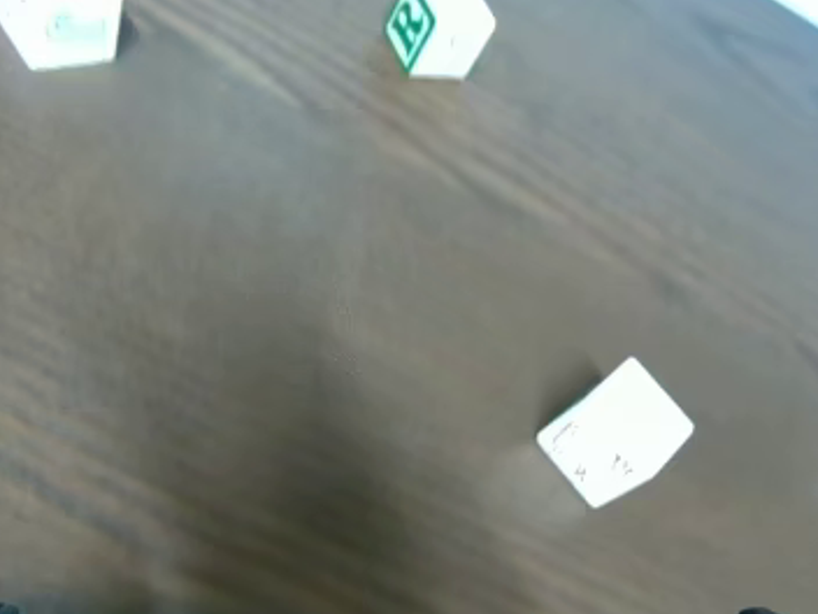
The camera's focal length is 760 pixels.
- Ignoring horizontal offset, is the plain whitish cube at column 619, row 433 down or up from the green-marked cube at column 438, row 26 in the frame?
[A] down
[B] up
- A
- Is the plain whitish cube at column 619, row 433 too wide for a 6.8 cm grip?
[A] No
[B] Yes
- A
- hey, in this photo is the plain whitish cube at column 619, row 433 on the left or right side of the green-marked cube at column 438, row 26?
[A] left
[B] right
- B
